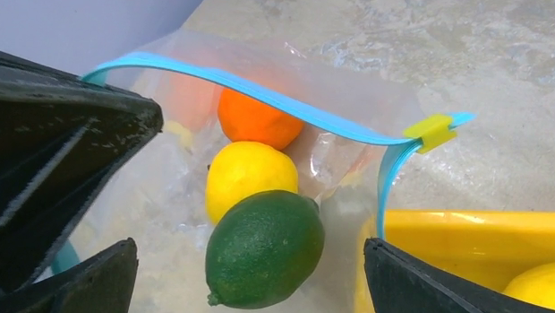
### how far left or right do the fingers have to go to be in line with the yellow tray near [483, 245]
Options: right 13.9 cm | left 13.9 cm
right 13.9 cm

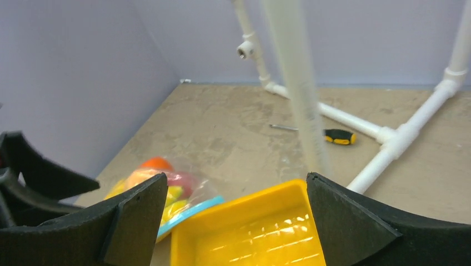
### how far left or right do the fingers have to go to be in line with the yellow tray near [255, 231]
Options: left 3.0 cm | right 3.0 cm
right 3.0 cm

